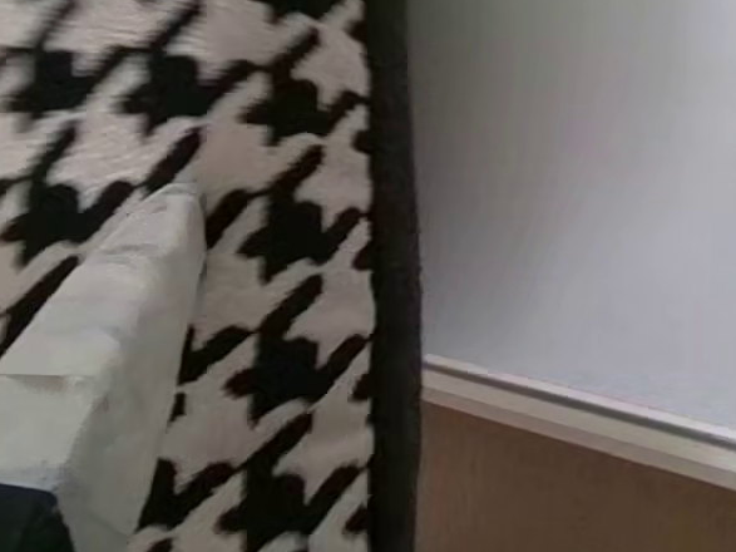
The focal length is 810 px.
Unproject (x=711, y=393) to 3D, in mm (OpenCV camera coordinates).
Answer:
(257, 87, 588)

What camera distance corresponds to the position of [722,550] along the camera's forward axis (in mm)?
627

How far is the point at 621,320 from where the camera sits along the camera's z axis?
0.621 m

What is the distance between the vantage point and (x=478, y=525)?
772mm

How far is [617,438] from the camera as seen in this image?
61.7 centimetres

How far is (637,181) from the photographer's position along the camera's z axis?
23.47 inches

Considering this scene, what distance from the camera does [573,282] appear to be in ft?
2.107

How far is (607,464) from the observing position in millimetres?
697

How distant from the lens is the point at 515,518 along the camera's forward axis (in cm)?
73.5

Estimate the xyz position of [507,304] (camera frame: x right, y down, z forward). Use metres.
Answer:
(0.118, 0.024, 0.677)

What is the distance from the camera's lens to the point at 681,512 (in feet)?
2.145

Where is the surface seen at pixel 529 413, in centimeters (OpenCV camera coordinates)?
(13.3, 11.2, 65.5)

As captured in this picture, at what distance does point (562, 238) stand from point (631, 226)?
0.056 meters

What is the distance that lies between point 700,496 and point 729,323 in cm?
16.6
